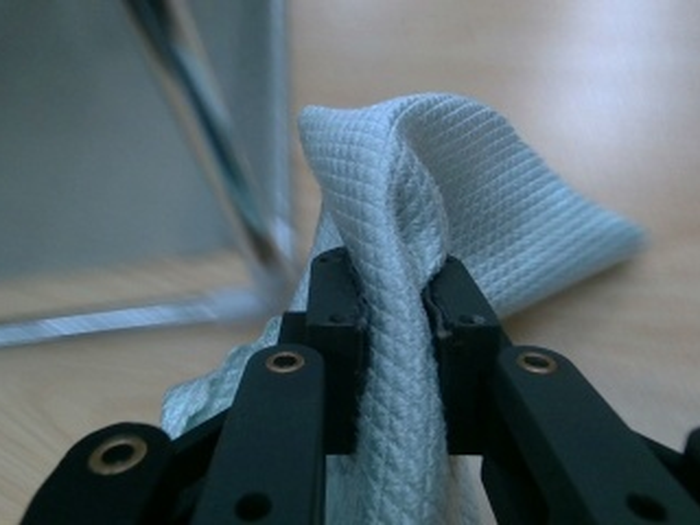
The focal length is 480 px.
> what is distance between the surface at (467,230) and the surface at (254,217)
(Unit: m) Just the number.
0.085
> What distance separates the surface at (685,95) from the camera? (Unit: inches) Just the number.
7.6
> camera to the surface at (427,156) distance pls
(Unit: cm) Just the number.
10.8
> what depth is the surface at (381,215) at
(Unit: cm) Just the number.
9.2
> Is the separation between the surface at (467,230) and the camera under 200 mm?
yep
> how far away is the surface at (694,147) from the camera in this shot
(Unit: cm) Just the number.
17.6
